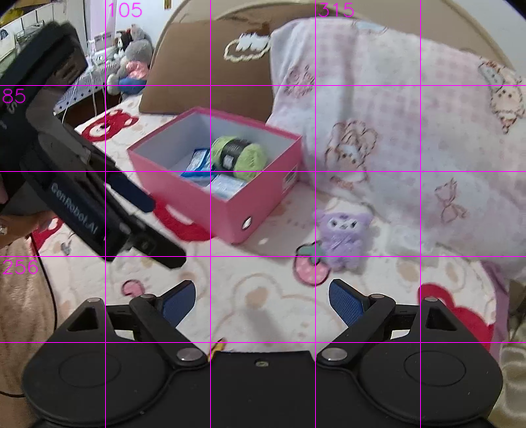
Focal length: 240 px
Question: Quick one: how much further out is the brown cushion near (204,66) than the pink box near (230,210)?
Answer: 25.9 centimeters

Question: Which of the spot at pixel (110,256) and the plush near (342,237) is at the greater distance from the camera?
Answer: The plush near (342,237)

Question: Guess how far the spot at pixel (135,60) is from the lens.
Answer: 98.2 centimeters

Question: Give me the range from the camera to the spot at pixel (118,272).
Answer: 35.8 centimeters

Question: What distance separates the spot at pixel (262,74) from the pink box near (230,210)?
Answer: 39.8 centimeters

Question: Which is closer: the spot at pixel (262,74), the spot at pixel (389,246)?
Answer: The spot at pixel (389,246)

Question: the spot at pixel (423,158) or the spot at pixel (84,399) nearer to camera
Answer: The spot at pixel (84,399)

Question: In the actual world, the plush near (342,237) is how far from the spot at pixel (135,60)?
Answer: 139.5 centimeters

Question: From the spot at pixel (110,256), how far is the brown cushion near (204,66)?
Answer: 69.7 centimeters

